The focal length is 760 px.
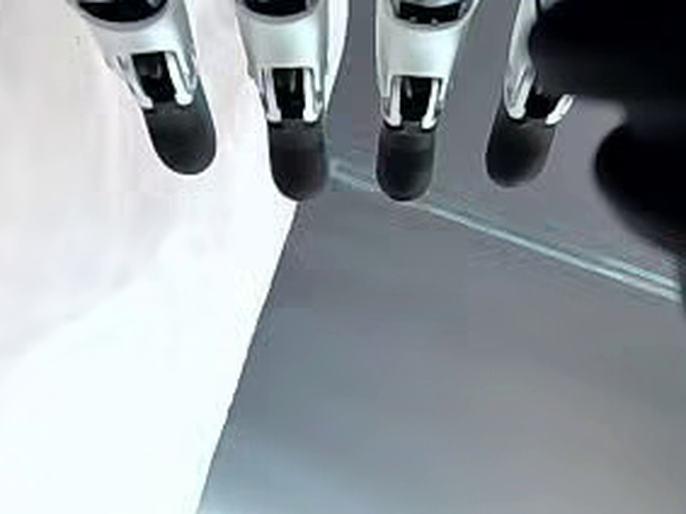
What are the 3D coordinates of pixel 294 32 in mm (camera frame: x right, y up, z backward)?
(-9, 44, -160)

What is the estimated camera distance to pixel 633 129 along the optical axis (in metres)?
0.067

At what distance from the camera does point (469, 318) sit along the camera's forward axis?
4.909 feet

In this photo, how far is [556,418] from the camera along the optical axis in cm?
152.2

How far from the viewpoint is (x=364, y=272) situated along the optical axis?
4.905 ft

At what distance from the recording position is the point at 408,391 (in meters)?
1.535

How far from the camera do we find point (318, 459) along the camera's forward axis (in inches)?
62.24

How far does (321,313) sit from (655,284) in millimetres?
661

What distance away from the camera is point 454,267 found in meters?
1.479

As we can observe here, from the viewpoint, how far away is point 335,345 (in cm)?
152.7

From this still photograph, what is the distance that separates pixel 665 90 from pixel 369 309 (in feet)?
4.770

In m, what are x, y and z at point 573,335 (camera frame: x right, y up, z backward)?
(0.464, -0.158, -1.487)

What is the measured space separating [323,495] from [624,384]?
67.8cm

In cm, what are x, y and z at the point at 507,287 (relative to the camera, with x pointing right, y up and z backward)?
(32.6, -6.0, -147.9)

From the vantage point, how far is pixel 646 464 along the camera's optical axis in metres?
1.525
